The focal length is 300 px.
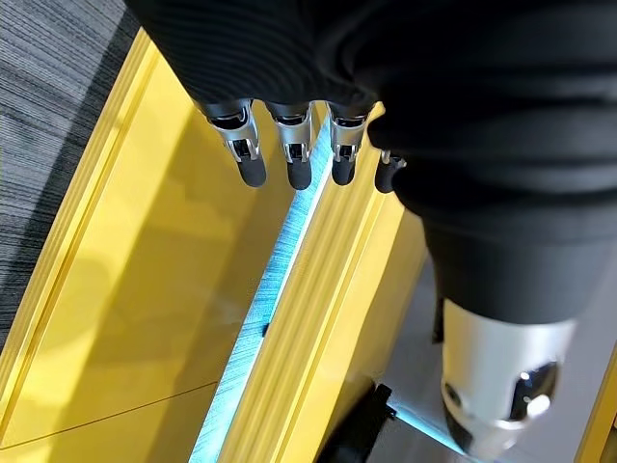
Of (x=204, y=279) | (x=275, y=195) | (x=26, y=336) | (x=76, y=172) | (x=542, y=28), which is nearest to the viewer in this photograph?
(x=542, y=28)

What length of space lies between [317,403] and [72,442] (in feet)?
1.122

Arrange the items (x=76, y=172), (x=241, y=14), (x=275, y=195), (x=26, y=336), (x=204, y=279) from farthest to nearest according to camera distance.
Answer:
(x=275, y=195), (x=204, y=279), (x=76, y=172), (x=26, y=336), (x=241, y=14)

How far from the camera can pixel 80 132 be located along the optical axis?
1.434 ft

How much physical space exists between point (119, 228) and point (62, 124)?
0.689 ft

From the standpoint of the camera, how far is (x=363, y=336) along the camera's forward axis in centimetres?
26.9

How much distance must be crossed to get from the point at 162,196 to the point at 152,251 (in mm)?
71

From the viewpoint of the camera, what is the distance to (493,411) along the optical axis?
0.234 ft

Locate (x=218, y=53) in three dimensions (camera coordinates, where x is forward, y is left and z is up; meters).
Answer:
(0.072, 0.023, 0.046)

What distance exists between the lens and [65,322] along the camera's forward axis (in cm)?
31.4

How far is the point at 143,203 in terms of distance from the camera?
357 millimetres

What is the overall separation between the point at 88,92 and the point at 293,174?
0.449 m

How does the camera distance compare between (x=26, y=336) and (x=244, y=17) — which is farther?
(x=26, y=336)

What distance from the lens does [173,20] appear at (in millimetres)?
65

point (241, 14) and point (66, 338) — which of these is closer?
point (241, 14)

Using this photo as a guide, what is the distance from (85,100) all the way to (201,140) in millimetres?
190

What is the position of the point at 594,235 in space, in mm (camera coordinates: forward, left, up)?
(49, -45, 2)

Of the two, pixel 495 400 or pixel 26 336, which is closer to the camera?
pixel 495 400

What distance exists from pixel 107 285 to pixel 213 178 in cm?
19.5

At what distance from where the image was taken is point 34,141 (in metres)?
0.393

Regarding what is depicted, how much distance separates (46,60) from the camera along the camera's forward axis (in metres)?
0.384

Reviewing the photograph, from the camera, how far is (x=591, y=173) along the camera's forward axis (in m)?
0.045

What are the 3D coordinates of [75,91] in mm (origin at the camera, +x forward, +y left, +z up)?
(421, 334, 220)
